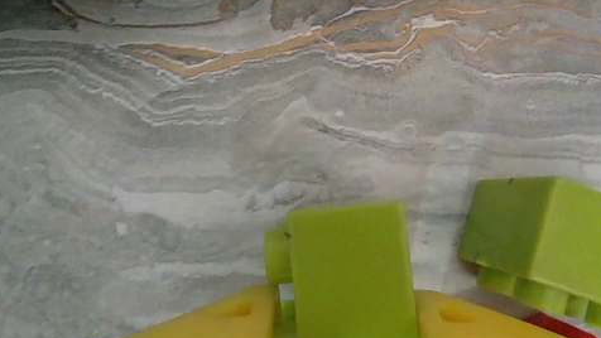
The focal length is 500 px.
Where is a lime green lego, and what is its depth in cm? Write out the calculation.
Position in the image: (575, 251)
Edges: (561, 313), (600, 192)
Span in pixels = sqrt((600 - 561)^2 + (313 - 192)^2) = 127 px
Real span ≈ 2.3 cm
Depth = focal length * real span / span in pixels = 500 * 2.3 / 127 = 9.1 cm
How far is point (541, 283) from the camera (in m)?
0.085
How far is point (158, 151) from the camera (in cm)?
10.8
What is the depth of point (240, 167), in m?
0.110
